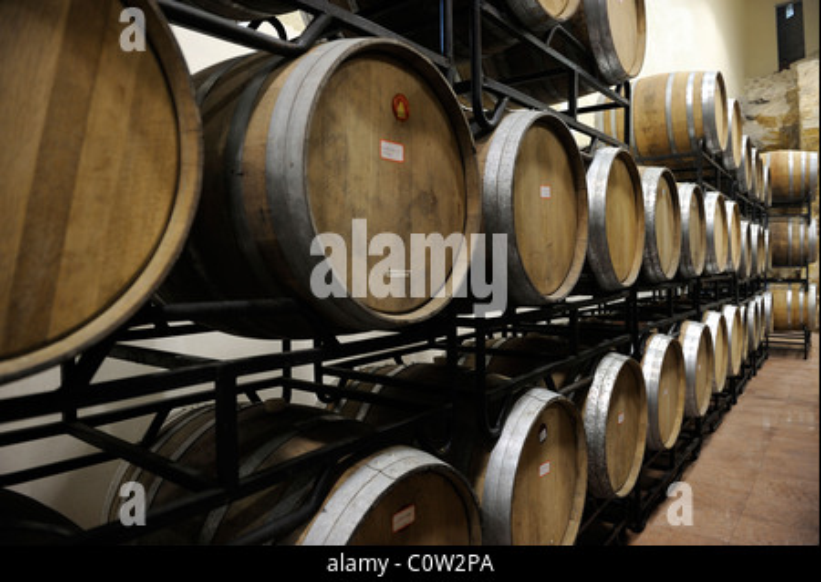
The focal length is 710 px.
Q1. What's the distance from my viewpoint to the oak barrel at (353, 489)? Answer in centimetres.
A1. 179 cm

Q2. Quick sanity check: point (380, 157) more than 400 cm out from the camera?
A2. Nope

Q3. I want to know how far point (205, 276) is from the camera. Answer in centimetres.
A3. 177 cm

